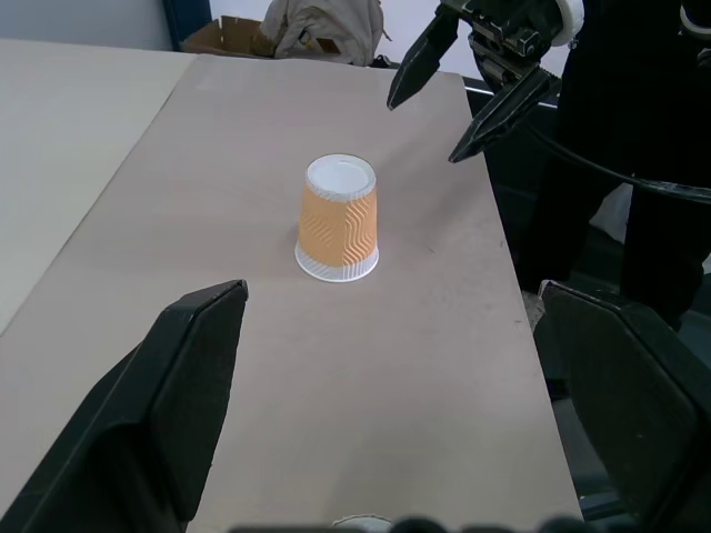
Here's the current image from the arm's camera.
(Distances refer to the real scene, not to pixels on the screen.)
A straight line from the spot at (464, 100) to the spot at (310, 52) would be 76.1 cm long.
A straight line from the spot at (511, 73) to the spot at (179, 505) would be 30.0 cm long.
A straight line from the spot at (328, 459) to the spot at (516, 118) would be 24.0 cm long.
The camera is separated from the spot at (269, 43) by 123.0 cm.
From the lens, the spot at (511, 73) is about 28.4 cm away.
Of the spot at (464, 100) and the spot at (516, 118), the one in front from the camera's view is the spot at (516, 118).
From where the picture was taken, the spot at (310, 52) is about 119.8 cm away.
